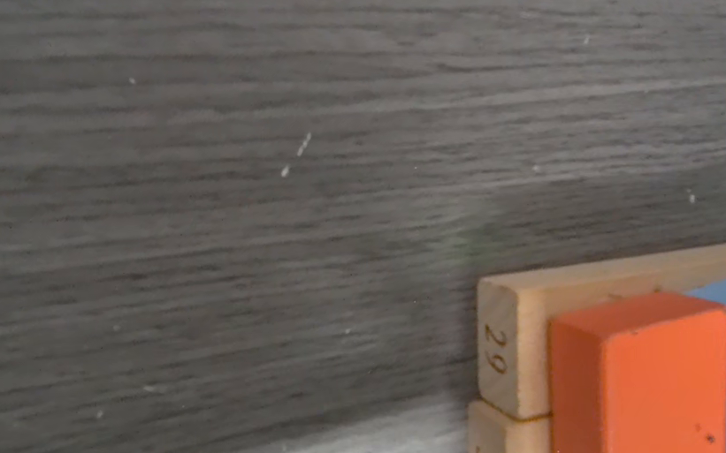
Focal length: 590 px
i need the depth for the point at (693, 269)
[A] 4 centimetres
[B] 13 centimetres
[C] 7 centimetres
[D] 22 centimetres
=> B
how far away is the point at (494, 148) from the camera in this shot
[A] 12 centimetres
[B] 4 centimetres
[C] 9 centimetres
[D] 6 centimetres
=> A
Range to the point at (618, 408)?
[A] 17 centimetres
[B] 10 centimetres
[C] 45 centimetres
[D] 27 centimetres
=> B
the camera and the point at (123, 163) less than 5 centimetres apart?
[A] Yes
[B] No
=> B
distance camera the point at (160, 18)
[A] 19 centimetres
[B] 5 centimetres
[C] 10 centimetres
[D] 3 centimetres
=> C
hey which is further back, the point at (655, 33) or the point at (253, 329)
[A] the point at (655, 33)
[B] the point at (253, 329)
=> A
